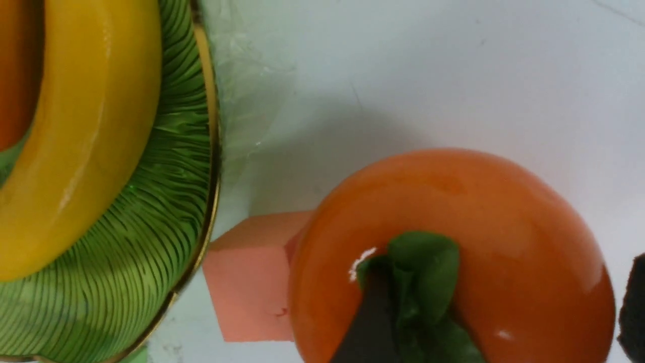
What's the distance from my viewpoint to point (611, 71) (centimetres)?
13.3 cm
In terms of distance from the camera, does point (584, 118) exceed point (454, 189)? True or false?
true
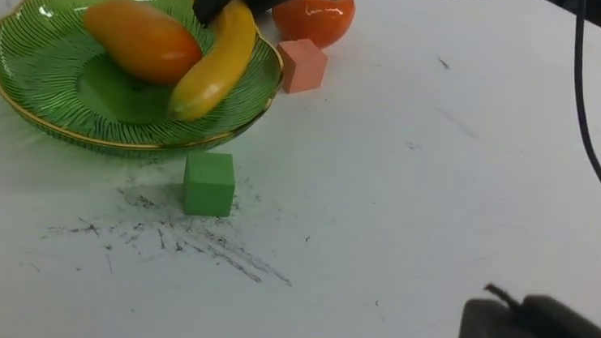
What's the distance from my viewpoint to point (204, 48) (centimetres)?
65.7 cm
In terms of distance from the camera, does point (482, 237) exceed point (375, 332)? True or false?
true
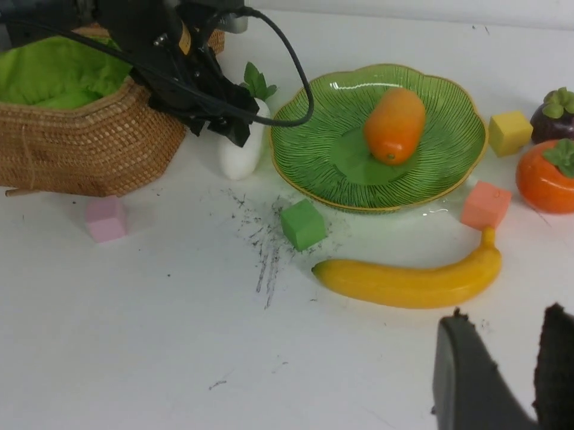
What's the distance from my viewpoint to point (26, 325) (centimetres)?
55.4 cm
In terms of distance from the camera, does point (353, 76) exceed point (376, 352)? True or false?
true
